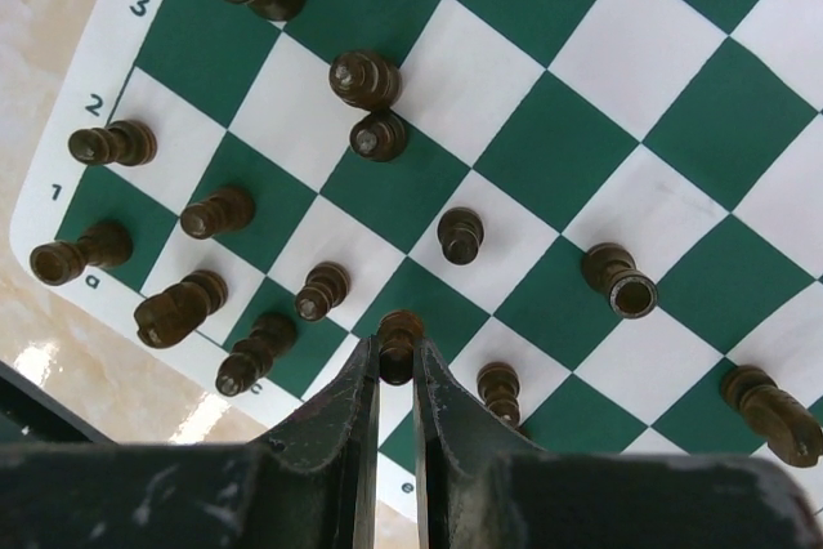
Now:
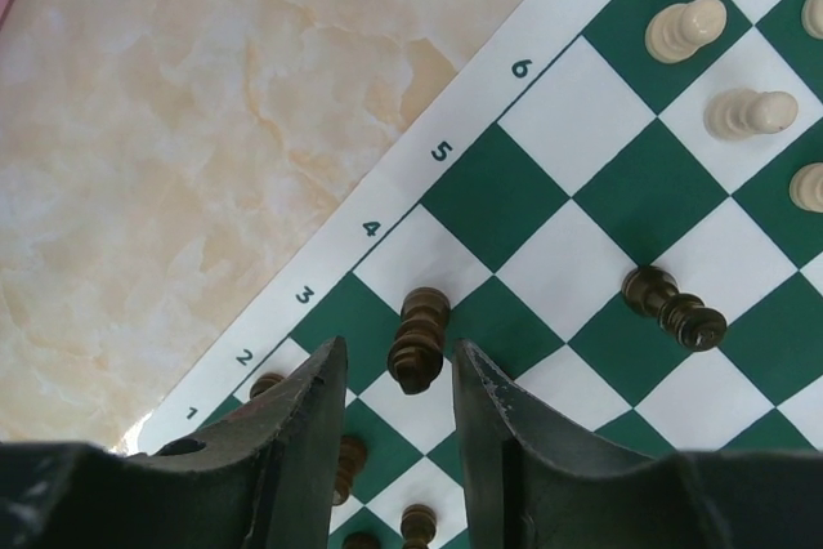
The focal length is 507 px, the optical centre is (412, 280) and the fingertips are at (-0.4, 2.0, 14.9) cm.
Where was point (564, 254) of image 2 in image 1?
out of view
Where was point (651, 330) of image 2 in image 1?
out of view
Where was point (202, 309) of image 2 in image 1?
[37, 55]
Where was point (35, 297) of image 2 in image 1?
out of view
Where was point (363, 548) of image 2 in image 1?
[274, 323]
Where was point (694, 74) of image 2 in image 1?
out of view
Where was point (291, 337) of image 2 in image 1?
[138, 66]
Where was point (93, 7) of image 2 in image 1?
out of view
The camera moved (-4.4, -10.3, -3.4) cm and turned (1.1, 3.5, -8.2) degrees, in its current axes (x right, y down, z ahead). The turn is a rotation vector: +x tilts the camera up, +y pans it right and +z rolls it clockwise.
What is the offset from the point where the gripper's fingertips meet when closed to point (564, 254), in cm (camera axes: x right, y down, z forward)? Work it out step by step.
In image 1: out of view, so can't triangulate
Depth ≈ 17.8 cm
Right of the camera = (x - centre x) × depth / focal length = (564 - 412) × 17.8 / 507 = 5.3 cm
Down from the camera = (y - centre y) × depth / focal length = (254 - 280) × 17.8 / 507 = -0.9 cm
Offset = (right, down, depth) - fingertips = (5.3, -0.9, 17.8) - (-0.4, 2.0, 14.9) = (5.7, -2.9, 2.9) cm
Would closing now pinch that exact spot? no
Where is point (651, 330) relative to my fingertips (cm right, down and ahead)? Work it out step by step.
In image 1: out of view, so can't triangulate
Depth ≈ 18.3 cm
Right of the camera = (x - centre x) × depth / focal length = (651 - 412) × 18.3 / 507 = 8.6 cm
Down from the camera = (y - centre y) × depth / focal length = (330 - 280) × 18.3 / 507 = 1.8 cm
Offset = (right, down, depth) - fingertips = (8.6, 1.8, 18.3) - (-0.4, 2.0, 14.9) = (9.0, -0.2, 3.4) cm
Would closing now pinch that exact spot? no
